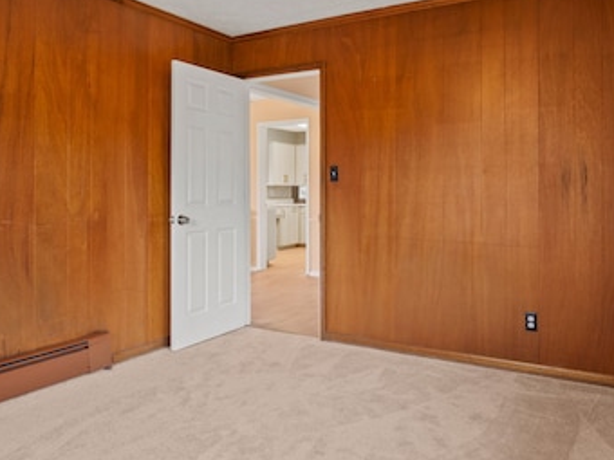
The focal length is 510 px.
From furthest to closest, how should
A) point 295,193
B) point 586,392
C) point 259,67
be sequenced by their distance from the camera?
1. point 295,193
2. point 259,67
3. point 586,392

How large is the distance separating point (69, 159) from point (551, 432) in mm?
3028

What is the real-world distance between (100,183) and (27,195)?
46 centimetres

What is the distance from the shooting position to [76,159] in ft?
10.6

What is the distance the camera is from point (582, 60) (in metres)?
2.86

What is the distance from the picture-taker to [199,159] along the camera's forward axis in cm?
387

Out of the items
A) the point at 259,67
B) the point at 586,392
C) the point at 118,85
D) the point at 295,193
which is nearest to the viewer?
the point at 586,392

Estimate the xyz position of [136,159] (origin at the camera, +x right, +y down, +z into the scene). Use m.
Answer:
(-1.17, -0.50, 3.61)

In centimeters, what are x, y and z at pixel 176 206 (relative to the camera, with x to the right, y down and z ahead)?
(-92, -18, 372)

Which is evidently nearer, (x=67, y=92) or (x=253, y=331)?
(x=67, y=92)

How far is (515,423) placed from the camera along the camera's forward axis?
2.52 meters

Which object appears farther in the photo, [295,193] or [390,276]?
[295,193]

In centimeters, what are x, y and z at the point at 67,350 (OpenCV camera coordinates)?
(-140, 70, 323)

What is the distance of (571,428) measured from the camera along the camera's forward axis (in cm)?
245

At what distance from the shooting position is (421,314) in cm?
356

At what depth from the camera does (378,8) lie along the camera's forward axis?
3.48m

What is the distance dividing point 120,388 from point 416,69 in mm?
2715

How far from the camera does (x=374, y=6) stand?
3.45 meters

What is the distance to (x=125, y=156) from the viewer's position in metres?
3.54

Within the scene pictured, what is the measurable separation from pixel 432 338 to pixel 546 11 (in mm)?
2222

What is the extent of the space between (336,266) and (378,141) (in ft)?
3.22

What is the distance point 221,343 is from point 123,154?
153 centimetres
